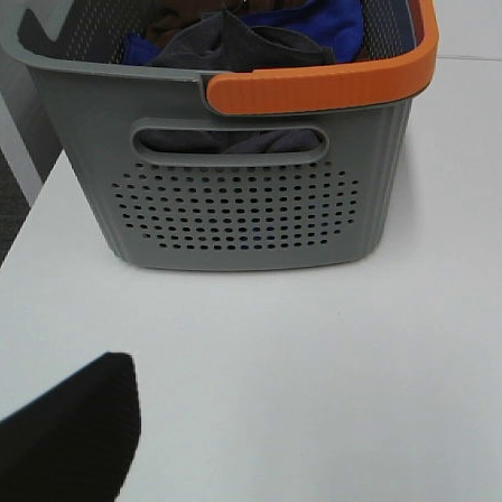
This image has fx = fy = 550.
How far should you strafe to line up with the dark navy-grey towel seen at (241, 46)? Answer in a sentence.
Centering the tool tip on the dark navy-grey towel seen at (241, 46) calls for a sideways translation of 7.3 cm left.
Distance from the jaw tips to the dark navy-grey towel seen at (241, 46) along the approach axis? Answer in a sentence.
To be level with the dark navy-grey towel seen at (241, 46), the gripper must still advance 40.3 cm.
